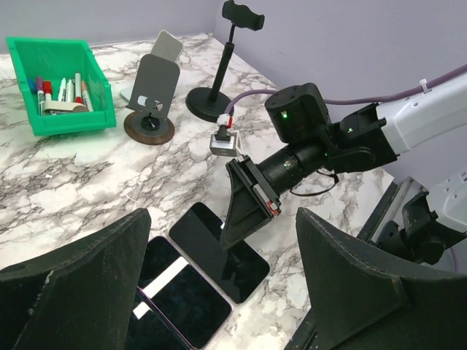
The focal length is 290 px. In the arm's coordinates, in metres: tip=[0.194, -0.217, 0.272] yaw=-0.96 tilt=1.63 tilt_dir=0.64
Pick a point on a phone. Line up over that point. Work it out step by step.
Phone: pixel (237, 269)
Spot straight below the gripper: (159, 340)
Gap right in the image ~ 0.095 m
Gap up in the image ~ 0.102 m
Image right, in the arm's axes = (cos(yaw), sin(yaw)) = (cos(-0.96), sin(-0.96)) = (0.574, -0.819)
Image up, in the arm's axes = (-sin(yaw), cos(yaw)) = (0.819, 0.574)
Move = gap right * image right + gap up * image up = 0.095 * (0.574, -0.819) + 0.102 * (0.819, 0.574) = (0.138, -0.019) m
New position = tip + move = (0.194, -0.217) + (0.138, -0.019) = (0.332, -0.236) m
Distance to move = sqrt(0.138**2 + (-0.019)**2) = 0.139 m
Lined up before the move (within 0.02 m)? 0.139 >= 0.02, so no
